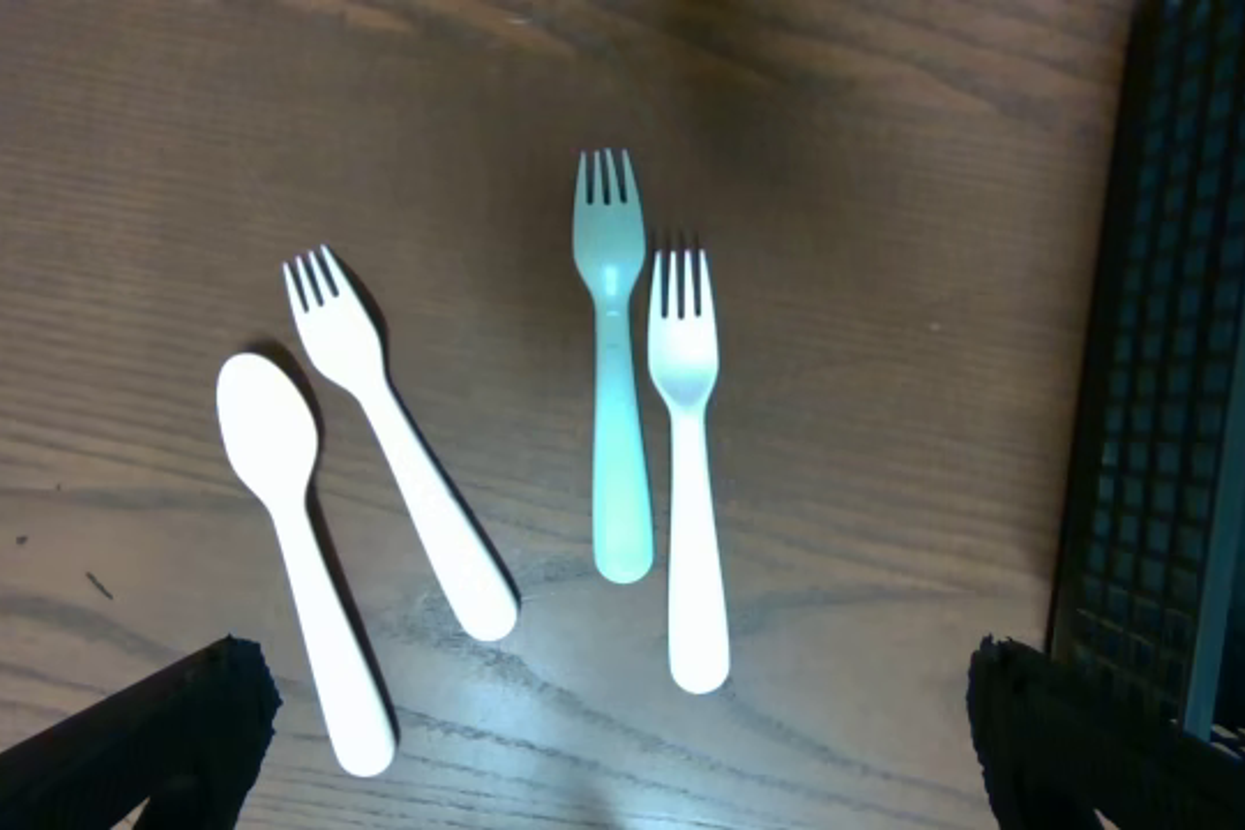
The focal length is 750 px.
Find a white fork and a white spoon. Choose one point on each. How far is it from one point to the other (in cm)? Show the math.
White fork: pixel (681, 319), depth: about 27.6 cm
White spoon: pixel (270, 436), depth: about 27.3 cm
Difference across the image: about 15.6 cm
Depth difference = 27.6 - 27.3 = 0.3 cm
Total distance = sqrt(difference across the image^2 + depth difference^2) = sqrt(15.6^2 + 0.3^2) = 15.6 cm
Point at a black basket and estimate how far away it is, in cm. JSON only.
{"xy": [1197, 619], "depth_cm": 20.6}
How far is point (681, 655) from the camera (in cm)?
27.9
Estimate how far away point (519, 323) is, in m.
0.280
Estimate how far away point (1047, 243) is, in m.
0.282
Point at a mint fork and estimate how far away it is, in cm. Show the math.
Pixel: (609, 206)
Opposite edges: (607, 150), (617, 581)
Apparent size = sqrt((617 - 607)^2 + (581 - 150)^2) = 431 px
Real size: about 16.0 cm
Depth = focal length * real size / apparent size = 750 * 16.0 / 431 = 27.8 cm
